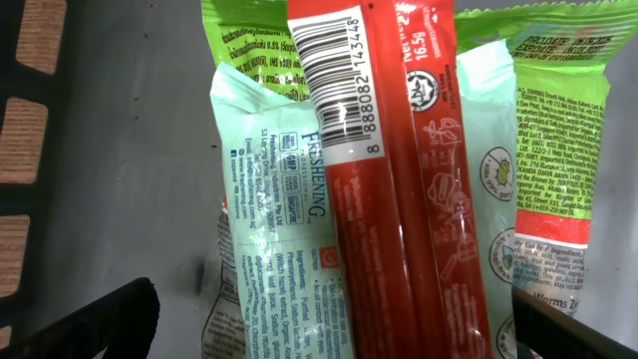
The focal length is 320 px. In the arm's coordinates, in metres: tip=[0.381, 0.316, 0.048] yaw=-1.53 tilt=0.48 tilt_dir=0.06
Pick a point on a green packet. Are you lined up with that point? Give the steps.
Green packet: pixel (251, 44)
Going straight down, the gripper lands at: (316, 295)
Offset right in the image ~ -0.022 m
Offset up in the image ~ 0.078 m
Image right, in the arm's axes = (cos(yaw), sin(yaw)) = (cos(-1.53), sin(-1.53)) = (0.041, -0.999)
Image up, in the arm's axes = (-sin(yaw), cos(yaw)) = (0.999, 0.041)
Move = offset right * image right + offset up * image up = -0.022 * (0.041, -0.999) + 0.078 * (0.999, 0.041) = (0.077, 0.025) m
Goal = tip + move = (0.381, 0.316) + (0.077, 0.025) = (0.458, 0.341) m
Length of the move = sqrt(0.077**2 + 0.025**2) = 0.081 m
Lined up (within 0.02 m)? 0.081 >= 0.02, so no
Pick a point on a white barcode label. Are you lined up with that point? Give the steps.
White barcode label: pixel (329, 35)
Going straight down, the gripper lands at: (316, 295)
Offset right in the image ~ 0.003 m
Offset up in the image ~ 0.067 m
Image right, in the arm's axes = (cos(yaw), sin(yaw)) = (cos(-1.53), sin(-1.53)) = (0.041, -0.999)
Image up, in the arm's axes = (-sin(yaw), cos(yaw)) = (0.999, 0.041)
Move = offset right * image right + offset up * image up = 0.003 * (0.041, -0.999) + 0.067 * (0.999, 0.041) = (0.067, 0.000) m
Goal = tip + move = (0.381, 0.316) + (0.067, 0.000) = (0.448, 0.316) m
Length of the move = sqrt(0.067**2 + 0.000**2) = 0.067 m
Lined up (within 0.02 m)? 0.067 >= 0.02, so no
